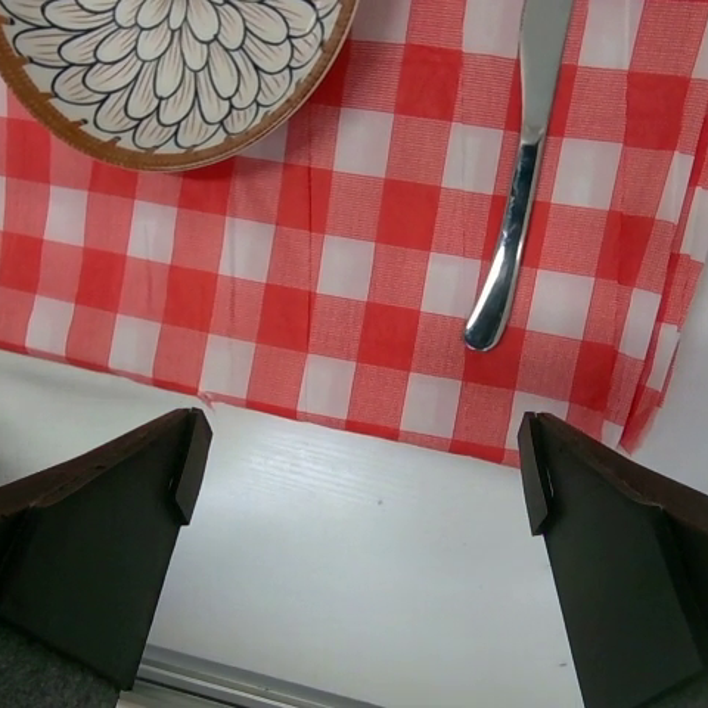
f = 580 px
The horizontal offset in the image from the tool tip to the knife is 0.06 m right.
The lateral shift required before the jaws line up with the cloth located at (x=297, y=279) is 0.04 m left.
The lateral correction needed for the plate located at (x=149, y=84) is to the left.
